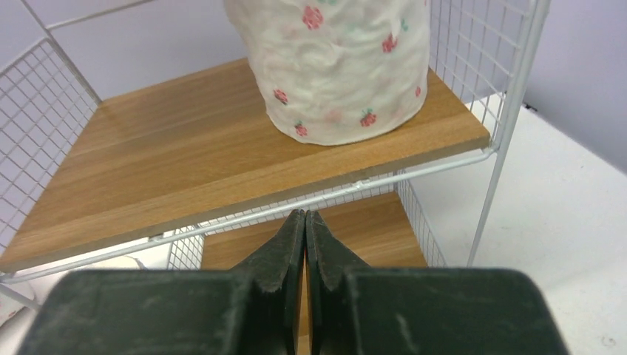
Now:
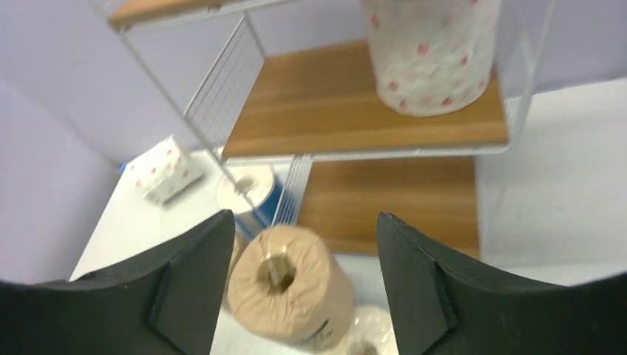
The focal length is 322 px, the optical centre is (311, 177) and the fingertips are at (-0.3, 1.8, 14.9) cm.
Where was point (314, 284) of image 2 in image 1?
out of view
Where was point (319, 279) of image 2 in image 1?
out of view
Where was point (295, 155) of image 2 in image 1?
[150, 234]
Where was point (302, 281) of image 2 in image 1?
out of view
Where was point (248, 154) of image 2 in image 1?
[53, 253]
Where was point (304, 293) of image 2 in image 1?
out of view
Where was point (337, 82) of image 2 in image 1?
[210, 111]
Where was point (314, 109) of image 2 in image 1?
[178, 153]
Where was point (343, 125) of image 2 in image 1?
[229, 166]
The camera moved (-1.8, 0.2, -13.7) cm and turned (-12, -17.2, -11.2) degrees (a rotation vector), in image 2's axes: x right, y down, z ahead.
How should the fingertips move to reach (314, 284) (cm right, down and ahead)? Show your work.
In image 1: out of view, so can't triangulate
Depth: about 27.8 cm
Right of the camera = (x - centre x) * depth / focal length = (314 - 311) * 27.8 / 322 = 0.3 cm
Down from the camera = (y - centre y) * depth / focal length = (284 - 177) * 27.8 / 322 = 9.2 cm
Offset = (right, down, depth) - fingertips = (0.3, 9.2, 27.8) - (-0.3, 1.8, 14.9) = (0.6, 7.4, 12.9) cm
Would the fingertips close on that exact spot? no
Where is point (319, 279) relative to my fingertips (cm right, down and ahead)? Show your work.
In image 1: out of view, so can't triangulate
Depth: about 28.0 cm
Right of the camera = (x - centre x) * depth / focal length = (319 - 311) * 28.0 / 322 = 0.7 cm
Down from the camera = (y - centre y) * depth / focal length = (279 - 177) * 28.0 / 322 = 8.9 cm
Offset = (right, down, depth) - fingertips = (0.7, 8.9, 28.0) - (-0.3, 1.8, 14.9) = (1.0, 7.1, 13.1) cm
Would the fingertips close on that exact spot? no
